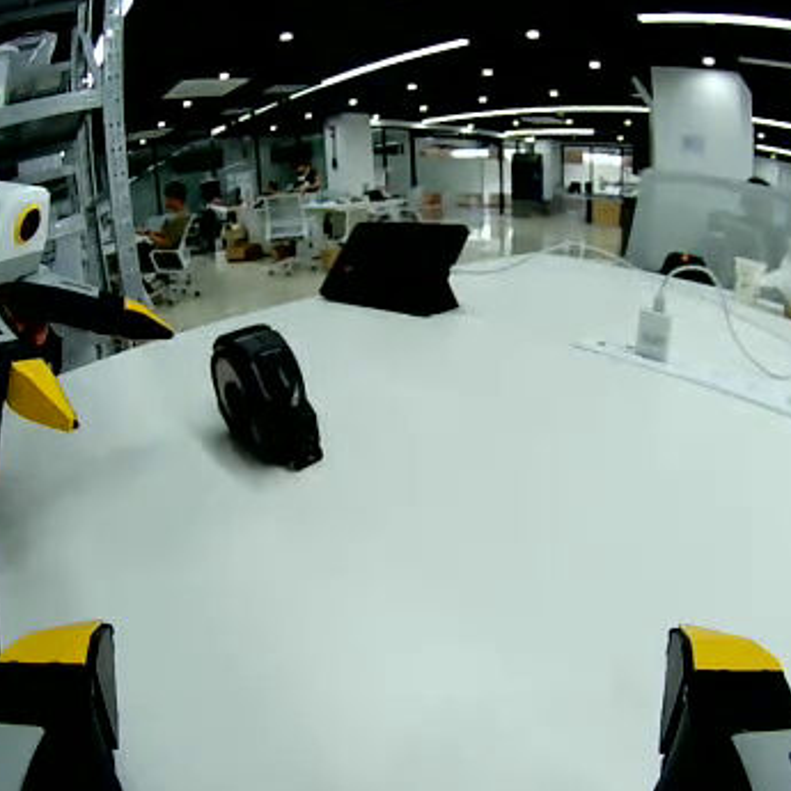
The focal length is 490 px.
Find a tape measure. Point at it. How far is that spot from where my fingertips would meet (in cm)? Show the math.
Where the fingertips would meet: pixel (406, 616), depth: about 12.5 cm
Tape measure: pixel (267, 395), depth: about 31.3 cm
Ahead = object depth - fingertip depth = 31.3 - 12.5 = 18.8 cm
Right of the fingertips: about -8.6 cm
Down from the fingertips: about -6.1 cm
Straight-line distance = sqrt(ahead^2 + right^2 + down^2) = sqrt(18.8^2 + (-8.6)^2 + (-6.1)^2) = 21.6 cm
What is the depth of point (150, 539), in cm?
25.6
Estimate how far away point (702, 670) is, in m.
0.074
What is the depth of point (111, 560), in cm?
23.7
